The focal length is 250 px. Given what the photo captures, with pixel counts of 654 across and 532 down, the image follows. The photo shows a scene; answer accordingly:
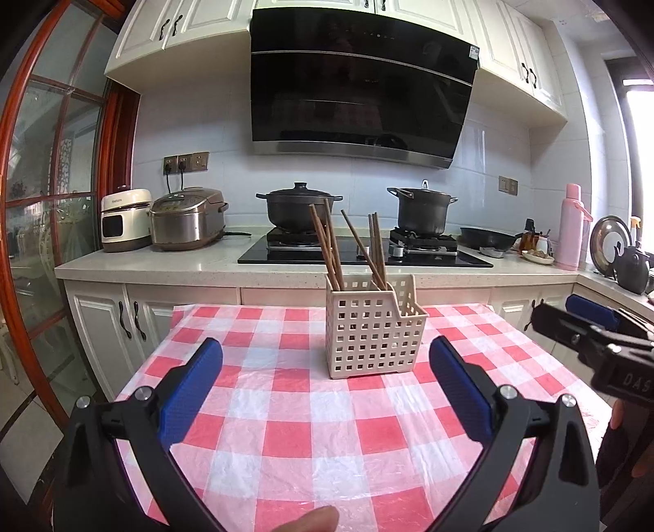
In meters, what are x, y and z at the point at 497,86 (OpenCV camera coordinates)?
(1.052, -1.125, 0.964)

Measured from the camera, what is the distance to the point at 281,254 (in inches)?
29.02

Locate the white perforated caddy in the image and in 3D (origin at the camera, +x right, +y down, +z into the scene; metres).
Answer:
(374, 336), at (0.069, 0.096, 0.351)

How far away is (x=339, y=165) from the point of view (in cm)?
108.5

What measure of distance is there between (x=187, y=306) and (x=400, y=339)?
0.53 metres

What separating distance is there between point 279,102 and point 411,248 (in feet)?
2.43

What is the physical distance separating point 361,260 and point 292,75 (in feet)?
2.40

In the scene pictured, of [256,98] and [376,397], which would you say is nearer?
[376,397]

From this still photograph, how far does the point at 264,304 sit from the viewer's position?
0.61 m

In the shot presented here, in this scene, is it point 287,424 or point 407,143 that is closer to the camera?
point 287,424

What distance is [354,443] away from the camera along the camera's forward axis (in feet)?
0.80

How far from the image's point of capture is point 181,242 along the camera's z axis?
2.472ft

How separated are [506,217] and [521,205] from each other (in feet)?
0.57

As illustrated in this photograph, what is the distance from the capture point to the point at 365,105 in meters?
0.83

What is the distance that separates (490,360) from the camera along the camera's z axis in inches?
15.19

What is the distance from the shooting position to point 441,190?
1.15 metres

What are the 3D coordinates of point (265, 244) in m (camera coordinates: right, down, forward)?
(-0.210, -0.086, 0.859)

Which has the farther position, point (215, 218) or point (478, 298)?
point (215, 218)

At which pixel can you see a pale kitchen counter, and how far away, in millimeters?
(163,266), 598 millimeters
